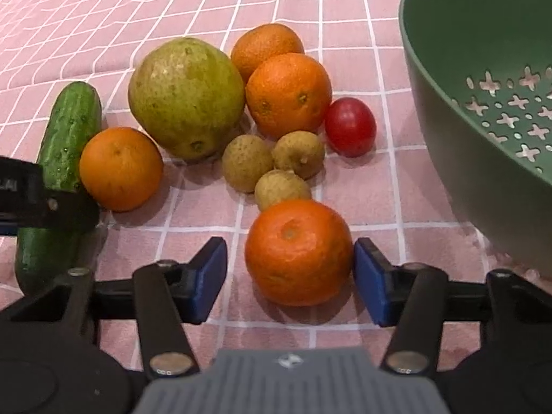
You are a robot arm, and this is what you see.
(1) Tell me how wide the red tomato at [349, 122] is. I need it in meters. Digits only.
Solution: 0.026
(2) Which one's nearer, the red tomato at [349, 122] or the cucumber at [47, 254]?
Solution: cucumber
